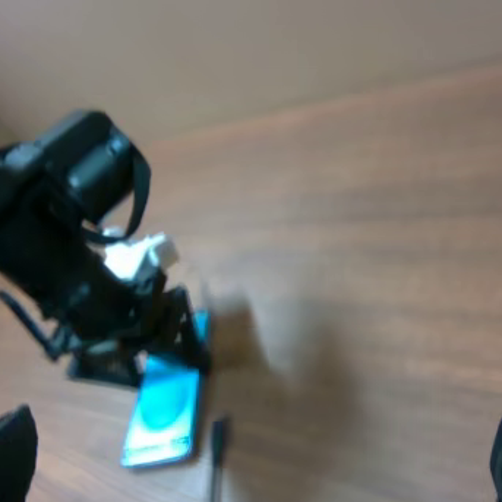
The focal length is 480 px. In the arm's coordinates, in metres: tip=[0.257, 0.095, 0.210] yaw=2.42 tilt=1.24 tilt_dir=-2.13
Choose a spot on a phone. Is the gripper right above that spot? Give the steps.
Phone: at (163, 423)
Where the gripper would land: below the image
Offset right in the image ≈ -0.193 m
Offset up in the image ≈ 0.136 m
Image right, in the arm's axes = (cos(yaw), sin(yaw)) = (cos(2.42), sin(2.42)) = (-0.751, 0.661)
Image up, in the arm's axes = (-sin(yaw), cos(yaw)) = (-0.661, -0.751)
Move = offset right · image right + offset up · image up = -0.193 · (-0.751, 0.661) + 0.136 · (-0.661, -0.751) = (0.055, -0.230) m
New position = tip + move = (0.257, 0.095) + (0.055, -0.230) = (0.312, -0.135) m
Length of the move = √(0.055² + (-0.230)²) = 0.236 m
Lined up (within 0.02 m)? 0.236 ≥ 0.02, so no
